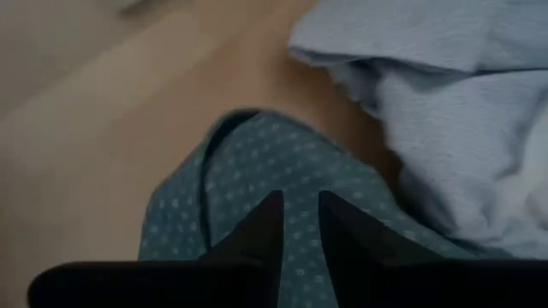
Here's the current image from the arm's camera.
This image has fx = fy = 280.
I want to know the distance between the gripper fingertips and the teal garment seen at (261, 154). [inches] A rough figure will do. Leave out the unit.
2
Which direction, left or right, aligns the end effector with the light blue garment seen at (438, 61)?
right
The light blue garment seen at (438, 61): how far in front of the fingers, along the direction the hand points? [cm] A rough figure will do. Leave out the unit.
6
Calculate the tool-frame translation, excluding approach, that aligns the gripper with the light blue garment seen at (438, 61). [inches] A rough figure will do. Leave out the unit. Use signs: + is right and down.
[3, -2]
